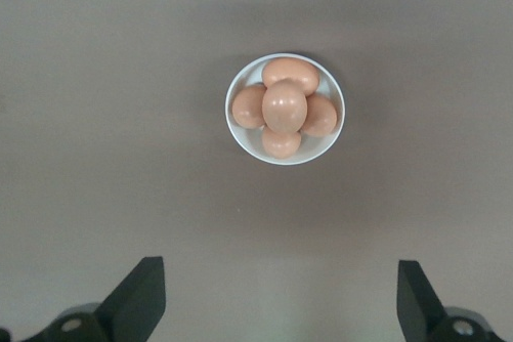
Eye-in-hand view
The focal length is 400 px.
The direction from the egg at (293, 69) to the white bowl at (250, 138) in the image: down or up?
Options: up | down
down
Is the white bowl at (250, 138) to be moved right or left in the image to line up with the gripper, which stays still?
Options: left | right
right
